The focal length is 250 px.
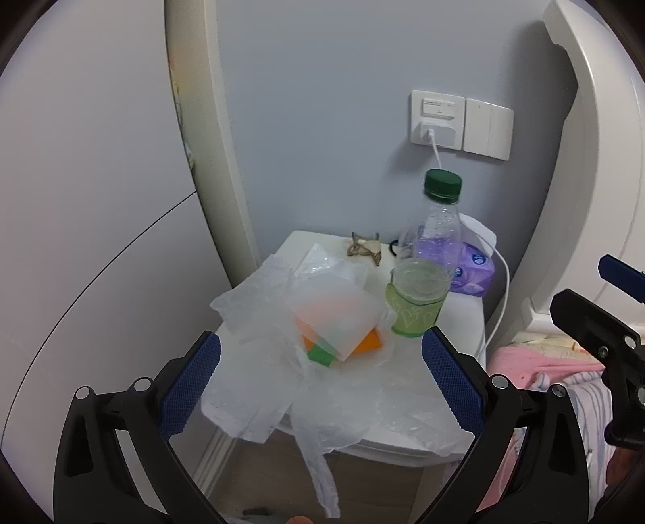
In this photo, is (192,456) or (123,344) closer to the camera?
(123,344)

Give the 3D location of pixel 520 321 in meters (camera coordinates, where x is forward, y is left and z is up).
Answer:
(0.307, -0.330, -0.092)

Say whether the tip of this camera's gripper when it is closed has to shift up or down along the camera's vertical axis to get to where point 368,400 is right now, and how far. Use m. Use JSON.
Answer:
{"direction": "down", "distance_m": 0.126}

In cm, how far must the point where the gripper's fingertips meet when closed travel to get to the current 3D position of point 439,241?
13.0

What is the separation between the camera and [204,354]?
0.086 m

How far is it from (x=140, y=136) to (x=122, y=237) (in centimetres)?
15.1

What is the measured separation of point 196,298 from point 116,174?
0.937 ft

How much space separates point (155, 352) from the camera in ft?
1.160

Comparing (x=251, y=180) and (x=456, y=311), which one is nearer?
(x=456, y=311)

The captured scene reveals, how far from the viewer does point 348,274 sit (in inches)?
14.14

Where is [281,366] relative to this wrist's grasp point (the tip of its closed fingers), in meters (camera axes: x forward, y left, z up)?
(0.151, 0.046, -0.087)

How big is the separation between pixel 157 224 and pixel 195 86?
255 mm

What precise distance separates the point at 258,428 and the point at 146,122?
17.18 inches

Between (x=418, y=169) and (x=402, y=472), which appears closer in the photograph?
(x=418, y=169)

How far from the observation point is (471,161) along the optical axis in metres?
0.314

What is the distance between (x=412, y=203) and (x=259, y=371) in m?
0.347

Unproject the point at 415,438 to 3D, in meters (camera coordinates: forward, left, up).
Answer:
(0.221, -0.109, -0.199)

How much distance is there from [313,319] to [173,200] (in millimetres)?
301

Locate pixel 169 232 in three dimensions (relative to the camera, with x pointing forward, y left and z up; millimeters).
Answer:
(359, 252, 55)

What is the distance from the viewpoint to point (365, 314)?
289 mm

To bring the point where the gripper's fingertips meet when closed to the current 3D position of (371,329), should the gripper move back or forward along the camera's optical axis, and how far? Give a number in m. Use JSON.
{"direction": "forward", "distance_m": 0.152}

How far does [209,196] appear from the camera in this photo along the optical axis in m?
0.484

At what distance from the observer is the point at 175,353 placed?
401 mm

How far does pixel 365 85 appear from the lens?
305 mm

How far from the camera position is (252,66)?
12.64 inches
